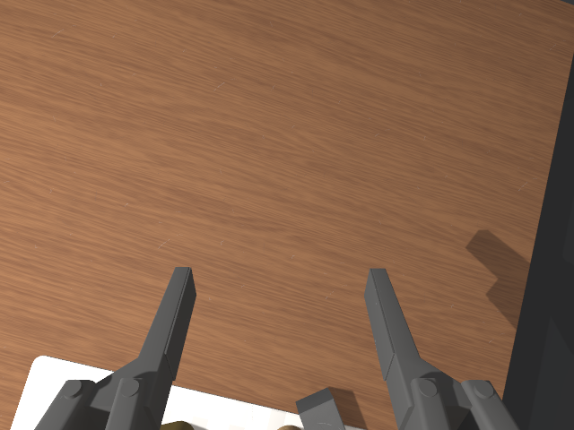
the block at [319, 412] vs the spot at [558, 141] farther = The spot at [558, 141].
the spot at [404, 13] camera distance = 46.1 centimetres.
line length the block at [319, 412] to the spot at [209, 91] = 37.1 centimetres.
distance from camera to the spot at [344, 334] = 40.7 centimetres.
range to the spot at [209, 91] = 42.7 centimetres.
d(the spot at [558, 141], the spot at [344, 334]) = 60.1 centimetres.
